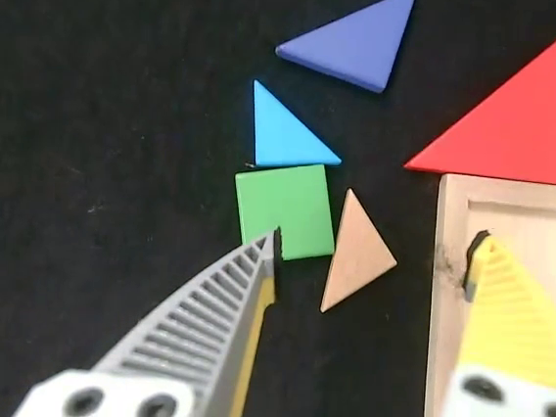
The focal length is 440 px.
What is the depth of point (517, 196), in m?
0.181
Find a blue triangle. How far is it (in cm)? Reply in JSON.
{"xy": [285, 134], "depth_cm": 17.6}
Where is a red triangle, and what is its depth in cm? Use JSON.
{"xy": [518, 118], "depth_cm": 18.8}
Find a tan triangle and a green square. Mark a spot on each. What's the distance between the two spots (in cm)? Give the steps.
Tan triangle: at (357, 258), depth ≈ 17.2 cm
Green square: at (286, 209), depth ≈ 17.1 cm
Offset across the image ≈ 3.4 cm
Depth offset = 17.2 - 17.1 = 0.1 cm
Distance = √(offset across the image² + depth offset²) = √(3.4² + 0.1²) = 3.4 cm
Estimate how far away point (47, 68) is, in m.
0.179
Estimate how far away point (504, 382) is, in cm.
7.4
